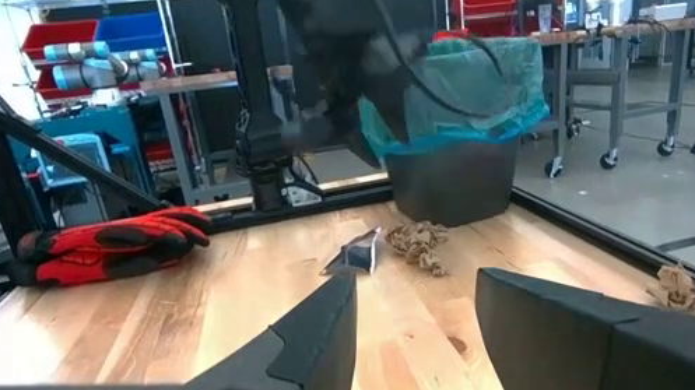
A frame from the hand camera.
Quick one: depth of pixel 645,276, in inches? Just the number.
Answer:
17.4
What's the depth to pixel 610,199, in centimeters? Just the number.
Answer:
263.3
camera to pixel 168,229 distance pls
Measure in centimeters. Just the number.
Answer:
59.7
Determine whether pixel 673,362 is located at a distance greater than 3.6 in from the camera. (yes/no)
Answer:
No
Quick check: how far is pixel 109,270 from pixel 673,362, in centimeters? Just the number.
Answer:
66.8
